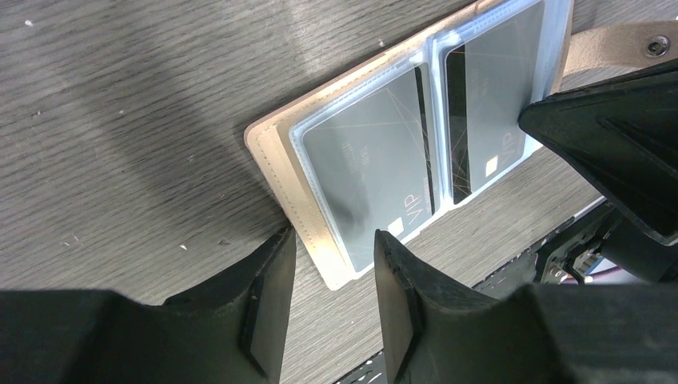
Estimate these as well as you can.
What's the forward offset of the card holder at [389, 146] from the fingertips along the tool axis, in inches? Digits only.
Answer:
1.0
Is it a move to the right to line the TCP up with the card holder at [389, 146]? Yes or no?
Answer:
yes
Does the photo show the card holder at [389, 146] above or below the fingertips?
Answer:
above
